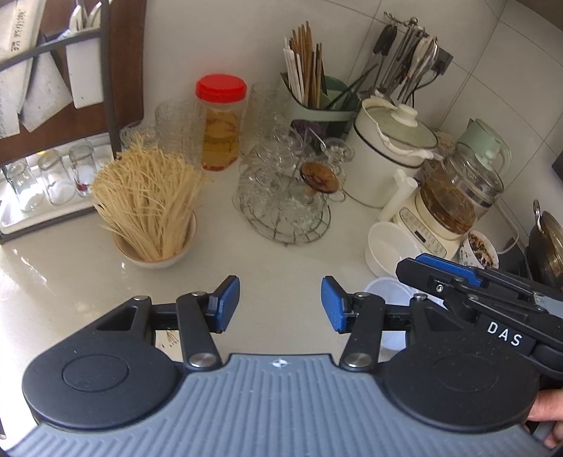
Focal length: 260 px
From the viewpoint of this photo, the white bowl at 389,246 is 48.3 centimetres away.
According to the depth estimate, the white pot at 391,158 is 45.2 centimetres from the camera.
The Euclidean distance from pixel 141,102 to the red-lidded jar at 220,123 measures 15.4 centimetres.
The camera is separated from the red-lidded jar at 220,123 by 43.2 centimetres.
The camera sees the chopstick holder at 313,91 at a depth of 44.6 centimetres.
